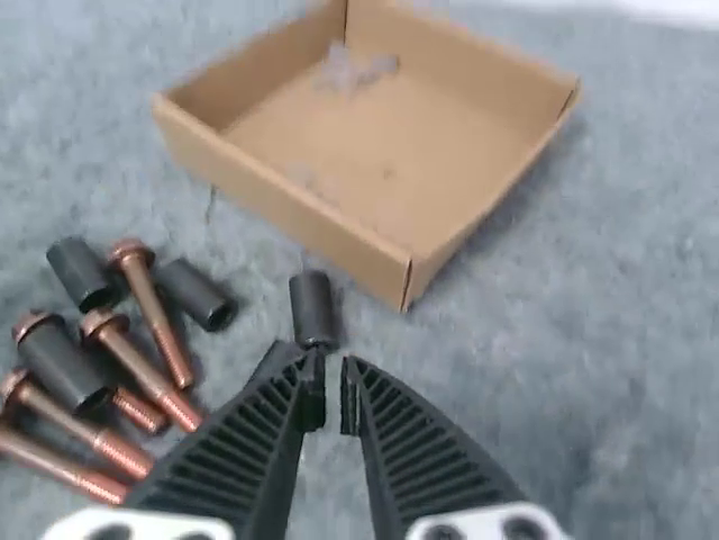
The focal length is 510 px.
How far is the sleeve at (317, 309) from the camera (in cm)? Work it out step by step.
Physical size ≈ 1.8 cm
Opposite edges: (292, 313), (334, 308)
Apparent size = √((334 - 292)² + (313 - 308)²) = 42 px
Depth = focal length · physical size / apparent size = 510 · 1.8 / 42 = 21.9 cm
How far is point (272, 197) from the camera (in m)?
0.236
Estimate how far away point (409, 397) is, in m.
0.106
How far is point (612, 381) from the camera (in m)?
0.203
